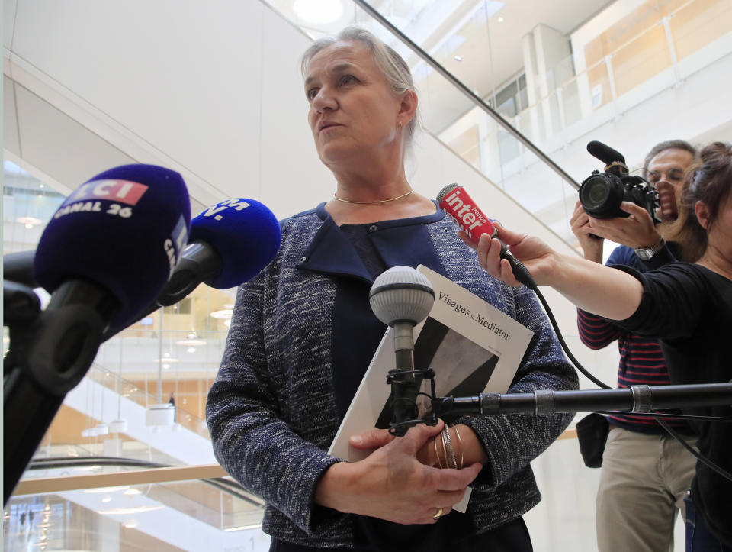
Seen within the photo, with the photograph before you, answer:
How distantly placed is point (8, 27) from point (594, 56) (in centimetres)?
579

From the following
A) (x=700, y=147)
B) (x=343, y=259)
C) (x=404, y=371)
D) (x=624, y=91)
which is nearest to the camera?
(x=404, y=371)

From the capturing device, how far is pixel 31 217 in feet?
8.48

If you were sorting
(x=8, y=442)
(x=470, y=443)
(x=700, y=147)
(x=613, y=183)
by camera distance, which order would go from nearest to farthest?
1. (x=8, y=442)
2. (x=470, y=443)
3. (x=613, y=183)
4. (x=700, y=147)

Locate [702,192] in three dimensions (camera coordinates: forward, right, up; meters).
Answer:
(0.93, 0.57, 0.14)

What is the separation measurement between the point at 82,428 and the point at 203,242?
6.23 meters

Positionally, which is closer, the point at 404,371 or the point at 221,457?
the point at 404,371

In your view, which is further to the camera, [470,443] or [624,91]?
[624,91]

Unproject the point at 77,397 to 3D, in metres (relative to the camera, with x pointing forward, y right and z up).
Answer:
(5.50, -2.89, -1.21)

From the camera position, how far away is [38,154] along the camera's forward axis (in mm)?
2385

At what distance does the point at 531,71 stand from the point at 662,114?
2.91m

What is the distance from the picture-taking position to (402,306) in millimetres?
471

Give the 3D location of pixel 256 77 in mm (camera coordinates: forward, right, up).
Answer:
(2355, -469, 849)

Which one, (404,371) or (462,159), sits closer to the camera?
(404,371)

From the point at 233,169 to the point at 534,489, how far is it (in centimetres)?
182

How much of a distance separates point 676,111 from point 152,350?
19.6 feet

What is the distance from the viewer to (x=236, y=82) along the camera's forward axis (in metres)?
2.30

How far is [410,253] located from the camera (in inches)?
32.4

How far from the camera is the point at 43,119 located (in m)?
2.25

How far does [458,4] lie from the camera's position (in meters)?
7.25

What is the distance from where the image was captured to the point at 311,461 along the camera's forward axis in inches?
24.4

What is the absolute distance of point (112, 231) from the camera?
28 centimetres

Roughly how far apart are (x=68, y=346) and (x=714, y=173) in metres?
1.01
